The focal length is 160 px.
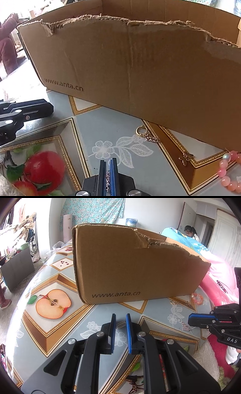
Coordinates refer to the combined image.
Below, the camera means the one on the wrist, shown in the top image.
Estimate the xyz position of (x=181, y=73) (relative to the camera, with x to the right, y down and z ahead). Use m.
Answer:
(0.047, -0.020, 0.113)

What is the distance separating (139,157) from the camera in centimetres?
13.9

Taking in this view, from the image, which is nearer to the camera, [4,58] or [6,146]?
[6,146]

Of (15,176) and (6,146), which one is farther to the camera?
(6,146)

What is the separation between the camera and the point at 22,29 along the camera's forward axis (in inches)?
6.25

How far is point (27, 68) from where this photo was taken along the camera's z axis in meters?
0.302

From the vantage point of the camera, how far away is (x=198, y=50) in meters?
0.094

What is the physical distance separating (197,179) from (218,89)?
0.270 ft

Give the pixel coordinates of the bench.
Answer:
(88, 137)

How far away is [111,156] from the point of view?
5.59 inches

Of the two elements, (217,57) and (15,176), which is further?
(15,176)

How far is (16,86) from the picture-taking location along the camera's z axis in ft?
0.839

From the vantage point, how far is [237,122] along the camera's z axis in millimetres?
108

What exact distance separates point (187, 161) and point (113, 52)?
4.80 inches

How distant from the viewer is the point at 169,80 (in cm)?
12.3

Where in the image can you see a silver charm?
(107, 180)

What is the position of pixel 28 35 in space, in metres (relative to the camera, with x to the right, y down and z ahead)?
(-0.113, -0.086, 0.162)

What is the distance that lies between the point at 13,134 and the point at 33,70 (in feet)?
0.700

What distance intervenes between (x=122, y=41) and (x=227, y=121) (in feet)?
0.370
